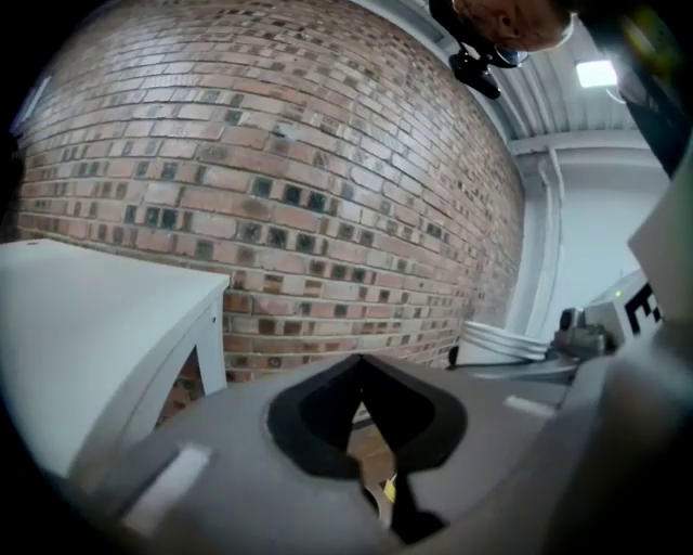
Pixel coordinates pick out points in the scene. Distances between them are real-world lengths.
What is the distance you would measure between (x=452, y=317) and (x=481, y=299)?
1.281 feet

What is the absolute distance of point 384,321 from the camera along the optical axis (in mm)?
558

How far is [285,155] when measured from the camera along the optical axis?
0.33 meters

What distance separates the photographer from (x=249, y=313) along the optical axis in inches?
14.38

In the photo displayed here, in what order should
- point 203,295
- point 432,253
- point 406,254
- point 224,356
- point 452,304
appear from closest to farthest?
point 203,295, point 224,356, point 406,254, point 432,253, point 452,304

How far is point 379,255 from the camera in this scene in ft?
1.64

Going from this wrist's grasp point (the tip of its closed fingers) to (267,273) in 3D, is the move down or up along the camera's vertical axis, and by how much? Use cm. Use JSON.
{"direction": "up", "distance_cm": 5.7}

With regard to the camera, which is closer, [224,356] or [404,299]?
[224,356]

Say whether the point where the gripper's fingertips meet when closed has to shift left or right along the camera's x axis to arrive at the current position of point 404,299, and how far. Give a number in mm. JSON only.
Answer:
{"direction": "right", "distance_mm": 191}

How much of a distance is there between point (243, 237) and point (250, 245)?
0.082 ft

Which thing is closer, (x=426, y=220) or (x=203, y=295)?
(x=203, y=295)

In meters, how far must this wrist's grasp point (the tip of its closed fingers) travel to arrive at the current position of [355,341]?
0.44

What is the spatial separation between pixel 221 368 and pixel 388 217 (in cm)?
61.3

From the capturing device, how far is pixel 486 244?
842mm

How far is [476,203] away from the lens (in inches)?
28.49

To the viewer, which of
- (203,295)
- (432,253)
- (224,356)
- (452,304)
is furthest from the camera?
(452,304)

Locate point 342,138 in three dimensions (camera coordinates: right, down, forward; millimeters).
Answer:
(-23, -385, 377)

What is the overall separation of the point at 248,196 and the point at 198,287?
23.2 centimetres

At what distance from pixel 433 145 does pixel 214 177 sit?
76.2 centimetres

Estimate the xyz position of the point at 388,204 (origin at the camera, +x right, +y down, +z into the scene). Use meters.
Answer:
(0.117, -0.223, 0.480)

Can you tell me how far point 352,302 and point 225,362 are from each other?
406mm

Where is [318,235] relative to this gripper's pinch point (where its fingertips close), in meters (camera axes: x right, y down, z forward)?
(-0.090, -0.156, 0.299)

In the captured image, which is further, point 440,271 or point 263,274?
point 440,271

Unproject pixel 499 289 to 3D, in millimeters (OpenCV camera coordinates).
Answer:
(1290, 127, 1118)

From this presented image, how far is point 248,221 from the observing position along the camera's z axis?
1.080ft

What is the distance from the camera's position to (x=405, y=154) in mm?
473

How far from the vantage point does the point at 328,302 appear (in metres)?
0.46
